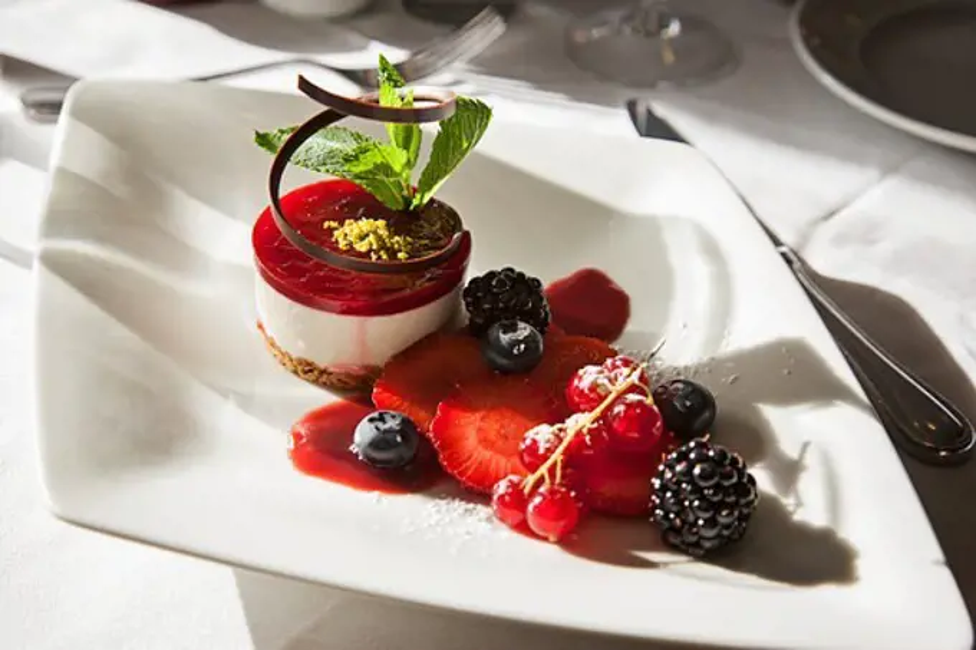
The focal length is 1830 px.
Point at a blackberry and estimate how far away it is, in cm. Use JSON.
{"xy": [702, 498], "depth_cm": 42.1}
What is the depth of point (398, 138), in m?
0.492
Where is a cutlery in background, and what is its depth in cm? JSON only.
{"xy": [860, 350], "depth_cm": 49.4}
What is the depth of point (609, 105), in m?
0.637
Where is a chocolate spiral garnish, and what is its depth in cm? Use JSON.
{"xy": [332, 116], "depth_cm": 49.5}
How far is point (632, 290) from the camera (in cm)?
52.7
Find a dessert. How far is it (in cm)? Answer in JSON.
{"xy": [485, 369], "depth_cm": 48.3}
